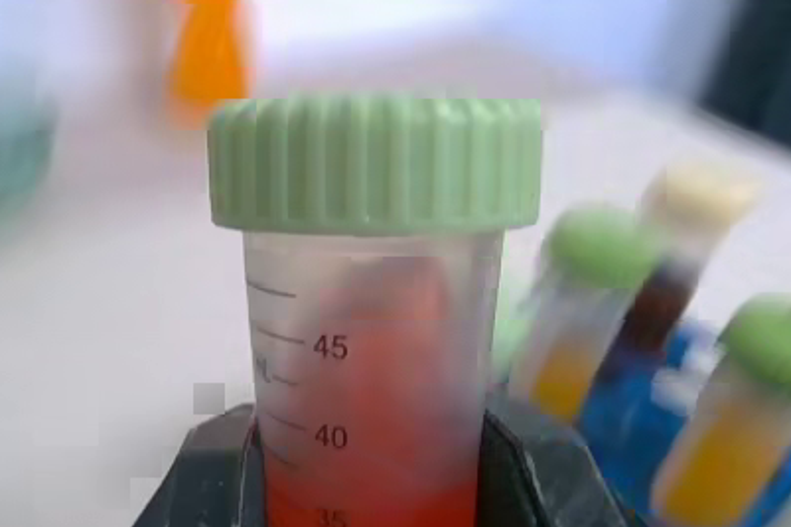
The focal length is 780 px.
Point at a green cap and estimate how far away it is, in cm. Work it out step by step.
Location: (381, 164)
Endpoints: (210, 166), (539, 166)
Size in the image = 539 - 210 = 329 px
True size ≈ 3.0 cm
Depth = focal length × true size / size in the image = 780 × 3.0 / 329 = 7.1 cm
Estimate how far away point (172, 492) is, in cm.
7.6
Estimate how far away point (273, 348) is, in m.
0.078
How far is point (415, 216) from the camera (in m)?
0.066
